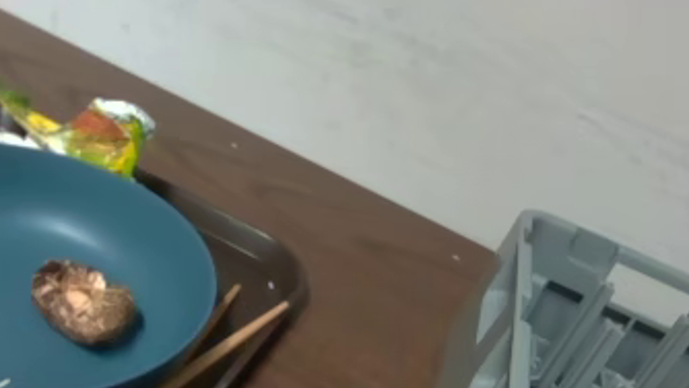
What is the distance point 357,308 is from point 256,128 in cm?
27.5

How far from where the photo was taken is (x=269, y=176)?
60.2 cm

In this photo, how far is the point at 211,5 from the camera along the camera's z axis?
2.149 feet

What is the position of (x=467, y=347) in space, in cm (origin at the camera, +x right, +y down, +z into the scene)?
(7.1, 9.0, 38.8)

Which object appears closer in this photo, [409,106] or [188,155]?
[188,155]

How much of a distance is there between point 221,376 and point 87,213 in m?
0.132

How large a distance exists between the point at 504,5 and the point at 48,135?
372 millimetres

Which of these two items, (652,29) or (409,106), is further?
(409,106)

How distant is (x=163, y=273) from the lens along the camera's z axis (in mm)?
364

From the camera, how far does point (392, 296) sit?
19.52 inches

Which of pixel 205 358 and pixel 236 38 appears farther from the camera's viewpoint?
pixel 236 38

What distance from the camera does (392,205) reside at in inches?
25.30

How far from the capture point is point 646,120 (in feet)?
1.837

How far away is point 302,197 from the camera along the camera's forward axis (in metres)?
0.586

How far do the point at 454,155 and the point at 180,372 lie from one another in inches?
14.41

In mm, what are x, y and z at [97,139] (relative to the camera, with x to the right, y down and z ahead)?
(-160, -35, 428)

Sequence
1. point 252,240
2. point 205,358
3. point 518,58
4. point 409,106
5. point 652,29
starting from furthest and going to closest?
point 409,106, point 518,58, point 652,29, point 252,240, point 205,358

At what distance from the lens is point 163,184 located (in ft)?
1.595

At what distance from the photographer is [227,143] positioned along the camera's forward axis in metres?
0.633

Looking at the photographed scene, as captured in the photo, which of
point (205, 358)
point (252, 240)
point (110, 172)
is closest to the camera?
point (205, 358)

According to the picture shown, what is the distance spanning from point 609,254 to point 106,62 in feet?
1.719

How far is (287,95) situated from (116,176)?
28.8cm

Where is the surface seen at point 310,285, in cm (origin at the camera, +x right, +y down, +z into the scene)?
(-2.4, 6.5, 46.7)
